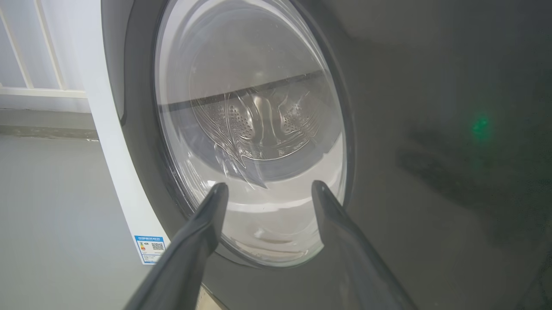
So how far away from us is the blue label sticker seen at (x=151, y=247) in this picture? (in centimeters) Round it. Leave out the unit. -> 51
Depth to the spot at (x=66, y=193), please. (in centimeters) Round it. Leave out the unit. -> 73
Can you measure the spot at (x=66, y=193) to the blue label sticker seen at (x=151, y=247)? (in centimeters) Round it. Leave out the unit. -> 51
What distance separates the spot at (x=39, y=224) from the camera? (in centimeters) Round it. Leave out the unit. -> 61
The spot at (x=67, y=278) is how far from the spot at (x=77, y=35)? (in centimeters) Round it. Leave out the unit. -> 57
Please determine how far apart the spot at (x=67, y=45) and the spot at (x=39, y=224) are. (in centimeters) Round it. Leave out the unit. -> 80
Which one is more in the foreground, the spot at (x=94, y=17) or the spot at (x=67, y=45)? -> spot at (x=94, y=17)
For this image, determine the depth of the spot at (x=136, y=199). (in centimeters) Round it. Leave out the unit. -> 43
